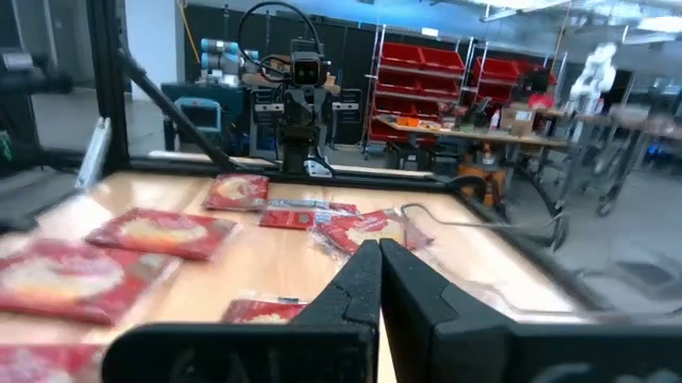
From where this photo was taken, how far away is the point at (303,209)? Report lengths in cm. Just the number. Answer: 58.7
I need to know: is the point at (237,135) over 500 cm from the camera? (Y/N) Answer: N.
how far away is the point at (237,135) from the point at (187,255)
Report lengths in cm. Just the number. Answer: 252.8
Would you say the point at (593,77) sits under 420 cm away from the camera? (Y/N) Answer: Y.
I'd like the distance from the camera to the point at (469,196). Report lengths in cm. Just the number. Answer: 74.4
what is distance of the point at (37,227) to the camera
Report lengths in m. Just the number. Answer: 0.453
